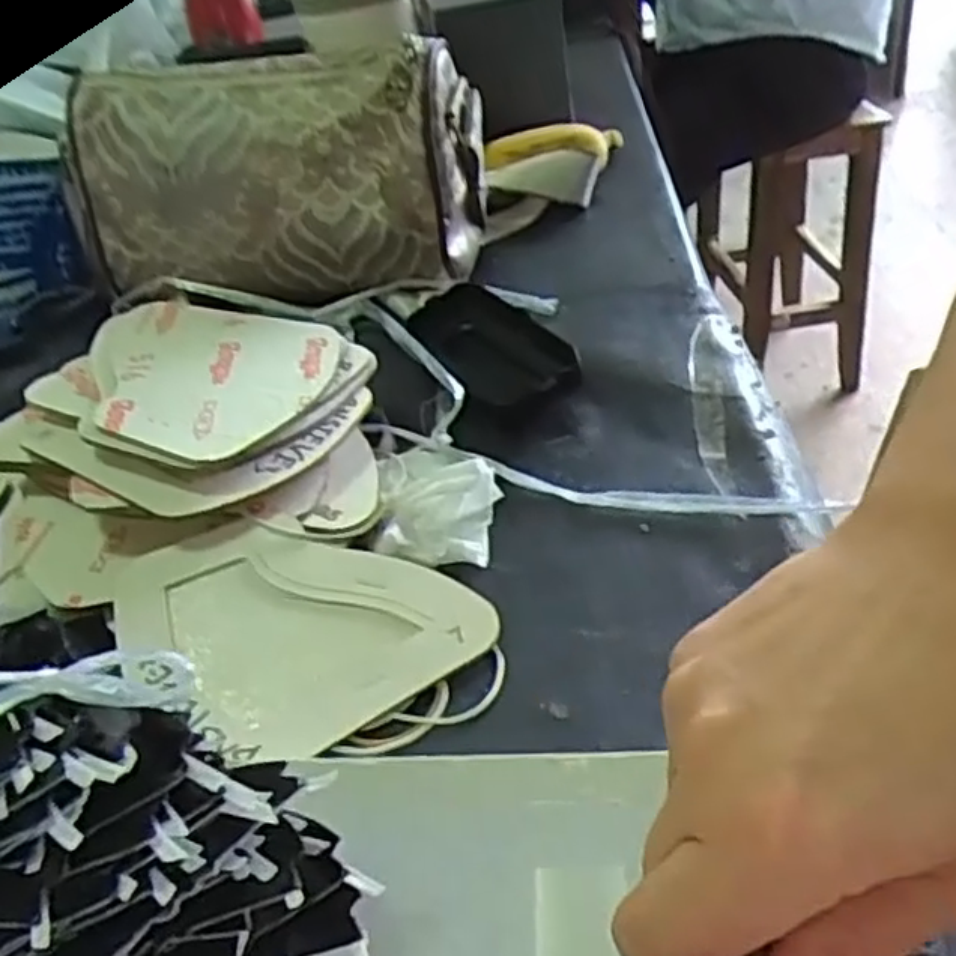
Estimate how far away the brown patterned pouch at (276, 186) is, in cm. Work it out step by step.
Edge pixels: (79, 202), (483, 156)
Real size ~ 24.4 cm
Size in the image = sqrt((483 - 79)**2 + (202 - 156)**2) = 407 px
Focal length ~ 970 px
Depth = focal length * real size / size in the image = 970 * 24.4 / 407 = 58.2 cm
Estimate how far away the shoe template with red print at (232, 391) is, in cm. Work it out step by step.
Edge pixels: (90, 348), (326, 388)
Real size ~ 11.4 cm
Size in the image = sqrt((326 - 90)**2 + (388 - 348)**2) = 239 px
Depth = focal length * real size / size in the image = 970 * 11.4 / 239 = 46.3 cm
